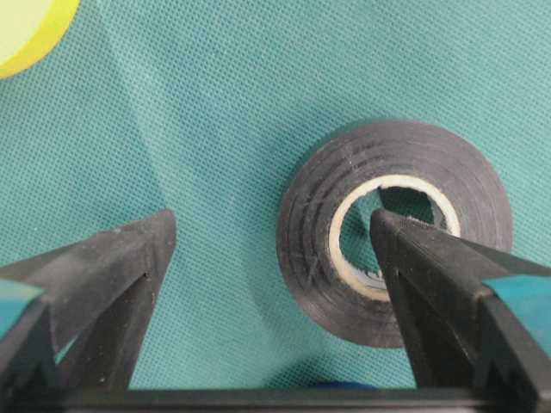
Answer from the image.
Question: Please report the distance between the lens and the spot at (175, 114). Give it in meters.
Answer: Approx. 0.166 meters.

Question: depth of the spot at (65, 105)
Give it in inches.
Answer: Approx. 6.5 inches.

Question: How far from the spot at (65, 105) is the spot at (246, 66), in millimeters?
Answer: Approx. 56 millimeters.

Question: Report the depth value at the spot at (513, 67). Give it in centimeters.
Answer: Approx. 16.1 centimeters.

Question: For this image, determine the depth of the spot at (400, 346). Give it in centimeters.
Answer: Approx. 15.6 centimeters.

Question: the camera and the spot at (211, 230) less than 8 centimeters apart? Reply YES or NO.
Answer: NO.

